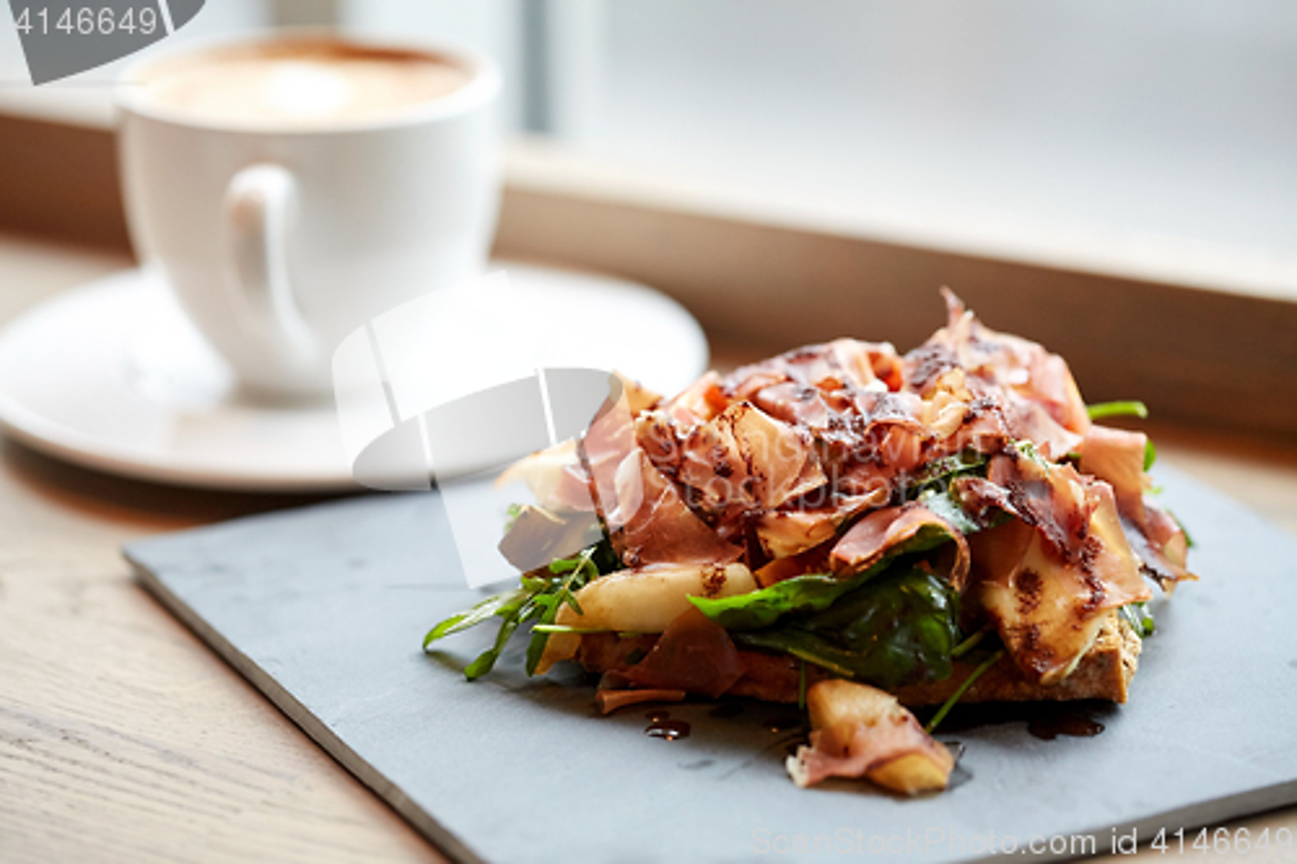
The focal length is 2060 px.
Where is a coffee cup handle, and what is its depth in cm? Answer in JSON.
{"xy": [268, 268], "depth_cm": 51.3}
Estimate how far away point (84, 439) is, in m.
0.50
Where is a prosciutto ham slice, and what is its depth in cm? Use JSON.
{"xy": [1054, 574], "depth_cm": 39.4}
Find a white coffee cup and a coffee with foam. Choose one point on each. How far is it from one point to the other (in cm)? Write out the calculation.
White coffee cup: pixel (304, 195), depth ≈ 51.8 cm
Coffee with foam: pixel (299, 84), depth ≈ 57.2 cm
Gap across the image ≈ 3.8 cm
Depth gap = 57.2 − 51.8 = 5.4 cm
Total distance = √(gap across the image² + depth gap²) = √(3.8² + 5.4²) = 6.6 cm
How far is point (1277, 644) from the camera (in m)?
0.42
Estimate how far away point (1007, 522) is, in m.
0.40
